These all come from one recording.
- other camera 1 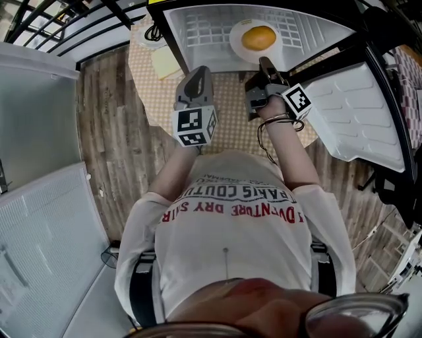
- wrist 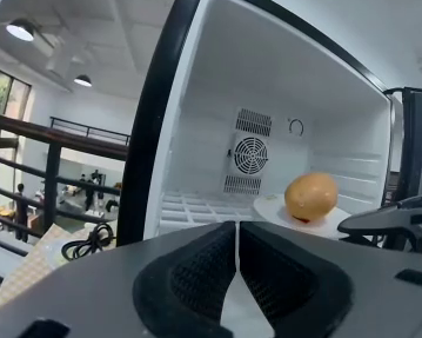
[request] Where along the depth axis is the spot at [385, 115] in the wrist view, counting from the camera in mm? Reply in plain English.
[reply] Approximately 231 mm.
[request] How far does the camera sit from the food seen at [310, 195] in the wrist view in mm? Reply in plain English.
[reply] Approximately 199 mm.
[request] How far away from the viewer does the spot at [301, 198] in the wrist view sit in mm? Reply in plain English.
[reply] Its depth is about 204 mm.
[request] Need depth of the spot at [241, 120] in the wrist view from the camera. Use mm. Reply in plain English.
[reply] It's about 369 mm away.
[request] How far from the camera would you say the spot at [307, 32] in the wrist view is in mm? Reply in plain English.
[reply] Close to 154 mm.
